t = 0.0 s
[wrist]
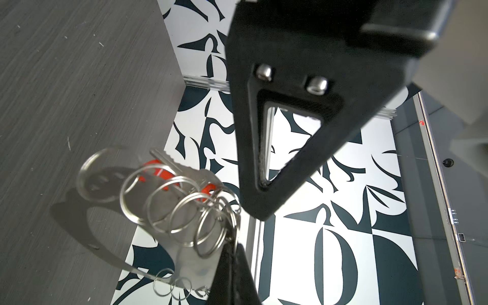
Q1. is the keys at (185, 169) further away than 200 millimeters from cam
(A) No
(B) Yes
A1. A

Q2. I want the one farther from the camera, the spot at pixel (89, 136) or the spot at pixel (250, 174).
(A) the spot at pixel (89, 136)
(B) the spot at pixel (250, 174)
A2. A

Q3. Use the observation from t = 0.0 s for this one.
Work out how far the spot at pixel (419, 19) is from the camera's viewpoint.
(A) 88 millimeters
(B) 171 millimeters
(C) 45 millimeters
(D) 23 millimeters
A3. C

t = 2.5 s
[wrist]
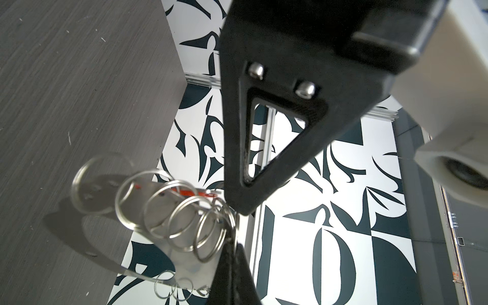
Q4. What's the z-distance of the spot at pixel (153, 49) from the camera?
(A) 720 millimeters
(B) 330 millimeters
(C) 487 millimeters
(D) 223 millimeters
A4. C

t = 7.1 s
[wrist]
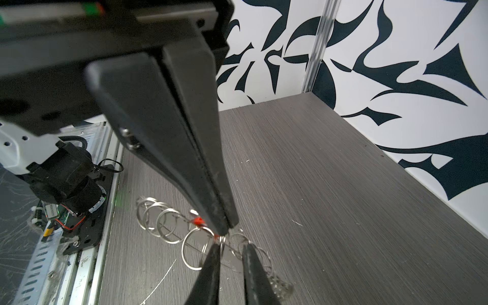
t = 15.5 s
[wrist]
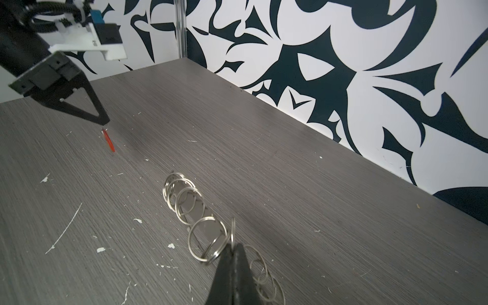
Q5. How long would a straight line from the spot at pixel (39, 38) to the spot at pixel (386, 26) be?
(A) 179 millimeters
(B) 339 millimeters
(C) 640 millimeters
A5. C

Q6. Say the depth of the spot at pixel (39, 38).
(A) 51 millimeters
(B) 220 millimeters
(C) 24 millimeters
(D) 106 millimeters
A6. B

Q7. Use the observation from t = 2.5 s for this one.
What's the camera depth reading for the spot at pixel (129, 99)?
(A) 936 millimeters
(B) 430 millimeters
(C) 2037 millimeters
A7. B

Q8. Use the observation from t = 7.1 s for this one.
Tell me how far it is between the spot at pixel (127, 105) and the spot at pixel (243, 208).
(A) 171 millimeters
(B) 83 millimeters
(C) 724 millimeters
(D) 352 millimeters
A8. D

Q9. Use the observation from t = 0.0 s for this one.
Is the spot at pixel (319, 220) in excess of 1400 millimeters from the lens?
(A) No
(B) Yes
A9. A

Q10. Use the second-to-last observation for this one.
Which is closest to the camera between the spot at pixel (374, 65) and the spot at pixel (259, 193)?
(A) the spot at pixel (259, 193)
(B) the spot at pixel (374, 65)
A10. A

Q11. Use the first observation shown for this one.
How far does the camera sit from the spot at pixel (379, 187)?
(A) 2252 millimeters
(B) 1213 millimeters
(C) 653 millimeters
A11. C

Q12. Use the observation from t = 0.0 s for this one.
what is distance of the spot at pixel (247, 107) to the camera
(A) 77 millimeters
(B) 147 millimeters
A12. A

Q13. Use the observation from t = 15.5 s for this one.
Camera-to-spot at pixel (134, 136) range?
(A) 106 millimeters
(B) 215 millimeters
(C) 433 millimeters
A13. C

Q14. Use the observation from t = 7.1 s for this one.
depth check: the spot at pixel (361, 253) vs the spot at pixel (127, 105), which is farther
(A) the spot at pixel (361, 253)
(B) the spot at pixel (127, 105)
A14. A

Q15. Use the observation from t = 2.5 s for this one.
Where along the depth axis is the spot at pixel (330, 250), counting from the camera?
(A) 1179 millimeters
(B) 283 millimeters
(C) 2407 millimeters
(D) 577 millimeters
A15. D

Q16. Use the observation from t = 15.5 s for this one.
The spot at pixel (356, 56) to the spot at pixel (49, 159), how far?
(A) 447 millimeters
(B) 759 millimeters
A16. B

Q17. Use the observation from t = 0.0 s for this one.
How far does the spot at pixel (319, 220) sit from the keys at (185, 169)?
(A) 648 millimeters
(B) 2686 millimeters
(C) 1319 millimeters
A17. A

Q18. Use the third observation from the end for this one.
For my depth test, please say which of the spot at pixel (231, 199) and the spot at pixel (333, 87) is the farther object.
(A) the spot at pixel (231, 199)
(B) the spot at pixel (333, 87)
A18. A

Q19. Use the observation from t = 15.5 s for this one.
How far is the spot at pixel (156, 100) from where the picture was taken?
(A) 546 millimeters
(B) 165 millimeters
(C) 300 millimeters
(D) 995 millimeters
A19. A

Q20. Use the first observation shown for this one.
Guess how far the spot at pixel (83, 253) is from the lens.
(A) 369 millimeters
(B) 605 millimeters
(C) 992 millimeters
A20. A

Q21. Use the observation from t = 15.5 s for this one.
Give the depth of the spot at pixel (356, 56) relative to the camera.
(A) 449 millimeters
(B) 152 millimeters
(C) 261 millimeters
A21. A

